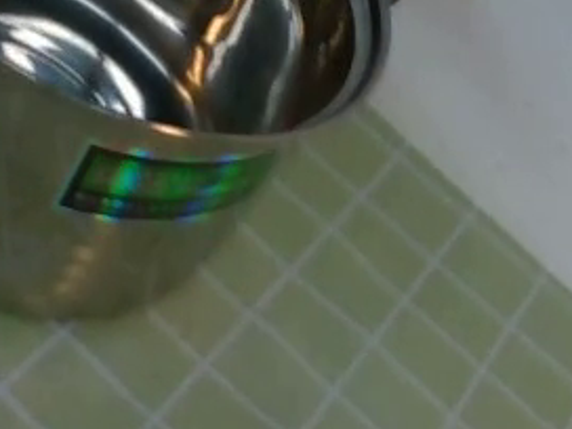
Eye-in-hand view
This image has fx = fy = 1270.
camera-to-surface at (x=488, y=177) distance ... 27.1 inches
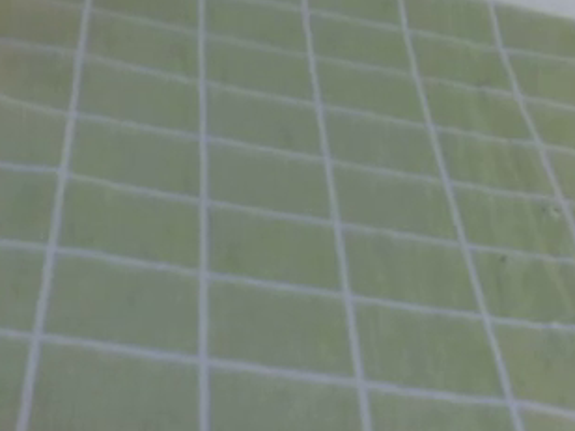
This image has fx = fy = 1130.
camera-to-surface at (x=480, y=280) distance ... 16.1 inches
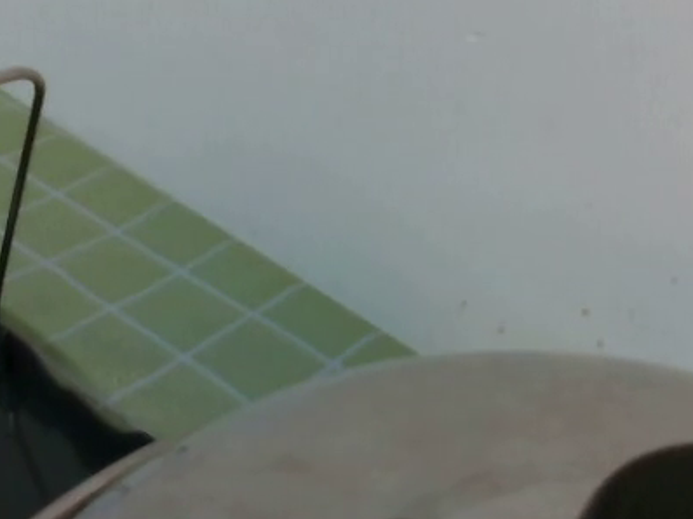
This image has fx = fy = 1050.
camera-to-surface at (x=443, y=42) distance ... 16.0 inches
